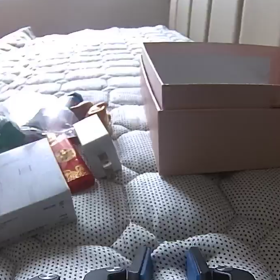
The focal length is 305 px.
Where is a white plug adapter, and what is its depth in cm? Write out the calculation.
Position in the image: (96, 145)
Edges: (82, 153), (112, 141)
Apparent size = sqrt((112 - 82)**2 + (153 - 141)**2) = 32 px
Physical size ~ 2.4 cm
Distance from the camera = focal length * physical size / apparent size = 305 * 2.4 / 32 = 22.9 cm
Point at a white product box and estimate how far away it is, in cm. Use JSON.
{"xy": [18, 192], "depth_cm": 17.2}
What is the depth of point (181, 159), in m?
0.220
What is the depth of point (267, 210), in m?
0.199
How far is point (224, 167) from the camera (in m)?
0.229
